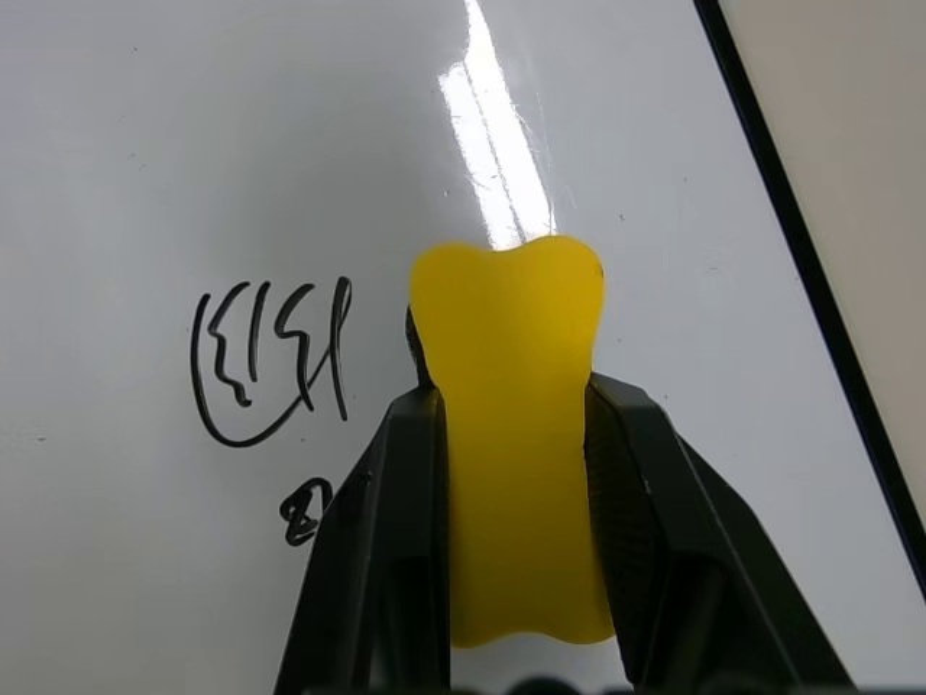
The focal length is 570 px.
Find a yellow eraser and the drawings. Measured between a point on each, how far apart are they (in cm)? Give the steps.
Yellow eraser: pixel (510, 435), depth ~ 8.8 cm
Drawings: pixel (272, 369), depth ~ 11.9 cm
Offset in the image plane ~ 4.7 cm
Depth offset = 11.9 - 8.8 = 3.1 cm
Total distance = sqrt(offset in the image plane**2 + depth offset**2) = sqrt(4.7**2 + 3.1**2) = 5.6 cm
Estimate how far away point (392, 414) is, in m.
0.083
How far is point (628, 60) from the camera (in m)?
0.120
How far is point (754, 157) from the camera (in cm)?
11.9
